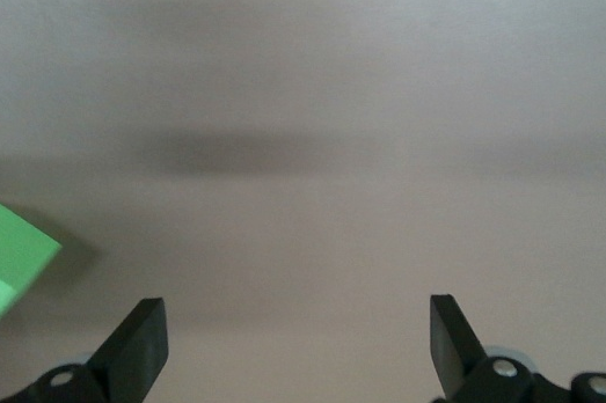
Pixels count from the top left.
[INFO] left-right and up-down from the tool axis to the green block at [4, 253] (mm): left: 232 and down: 46
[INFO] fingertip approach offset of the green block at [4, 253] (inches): 7
